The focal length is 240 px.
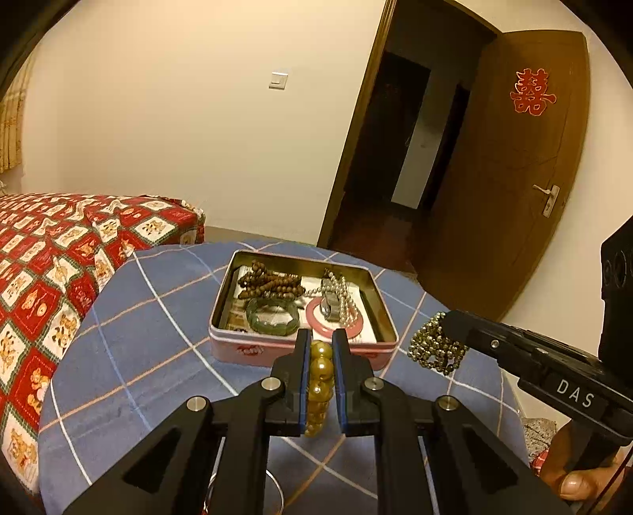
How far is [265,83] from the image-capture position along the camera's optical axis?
0.981 m

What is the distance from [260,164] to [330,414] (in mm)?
1325

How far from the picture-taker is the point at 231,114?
105.9 cm

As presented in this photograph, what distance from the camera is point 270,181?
1.310 m

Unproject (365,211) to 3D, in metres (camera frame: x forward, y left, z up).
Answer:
(2.820, -0.553, 0.738)

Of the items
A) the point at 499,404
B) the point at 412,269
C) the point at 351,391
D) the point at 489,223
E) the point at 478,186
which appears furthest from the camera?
the point at 412,269

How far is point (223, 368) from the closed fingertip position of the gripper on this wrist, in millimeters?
149

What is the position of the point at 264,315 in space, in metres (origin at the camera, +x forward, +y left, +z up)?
(0.298, 0.069, -0.053)

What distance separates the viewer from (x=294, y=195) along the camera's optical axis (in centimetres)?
137.2

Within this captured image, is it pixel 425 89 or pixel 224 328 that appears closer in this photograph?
pixel 224 328

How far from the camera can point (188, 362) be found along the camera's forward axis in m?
0.214

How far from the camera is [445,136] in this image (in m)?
2.515

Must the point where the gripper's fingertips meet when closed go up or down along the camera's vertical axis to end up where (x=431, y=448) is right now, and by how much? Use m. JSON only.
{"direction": "down", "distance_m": 0.020}

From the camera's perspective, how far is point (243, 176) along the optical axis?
4.194 feet

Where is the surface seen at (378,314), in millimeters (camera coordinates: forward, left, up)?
(305, -77, -54)

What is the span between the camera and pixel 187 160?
3.826 feet

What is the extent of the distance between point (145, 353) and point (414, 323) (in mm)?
357

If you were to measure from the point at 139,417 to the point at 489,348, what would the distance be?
0.273m

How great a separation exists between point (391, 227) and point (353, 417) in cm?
269.7

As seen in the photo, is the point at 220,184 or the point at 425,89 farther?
the point at 425,89

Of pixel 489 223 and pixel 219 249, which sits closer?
pixel 219 249

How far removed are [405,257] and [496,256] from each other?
1.011 m

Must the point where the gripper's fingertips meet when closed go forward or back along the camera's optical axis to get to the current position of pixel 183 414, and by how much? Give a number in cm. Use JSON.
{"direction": "back", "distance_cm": 7.3}

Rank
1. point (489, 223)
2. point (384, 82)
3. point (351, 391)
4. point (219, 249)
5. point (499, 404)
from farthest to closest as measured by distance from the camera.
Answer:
1. point (384, 82)
2. point (489, 223)
3. point (219, 249)
4. point (499, 404)
5. point (351, 391)

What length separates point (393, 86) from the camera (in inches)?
85.26

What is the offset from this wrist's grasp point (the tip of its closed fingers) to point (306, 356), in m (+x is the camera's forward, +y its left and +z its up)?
(-0.034, 0.005, 0.000)

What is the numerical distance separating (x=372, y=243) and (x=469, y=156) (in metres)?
1.108
